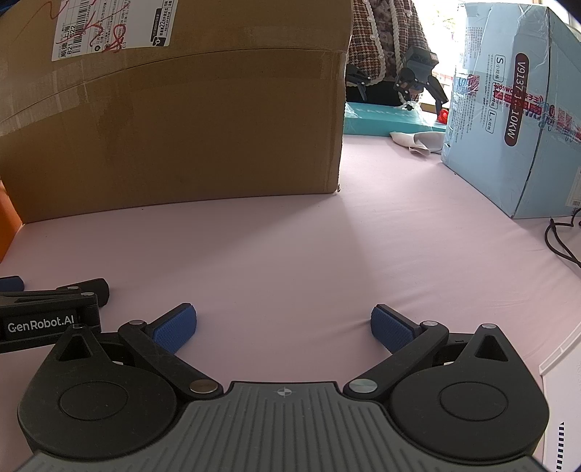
The scene depth at the point at x=232, y=318 is 15.5 cm.
The scene depth at the point at x=394, y=338 is 10.5 cm.
The scene depth at the point at x=418, y=368 is 6.5 cm.
The scene depth at the point at x=336, y=336 is 14.4 cm.
The scene depth at the point at x=501, y=183 is 25.5 cm.
The scene depth at the point at x=409, y=139 is 41.4 cm.
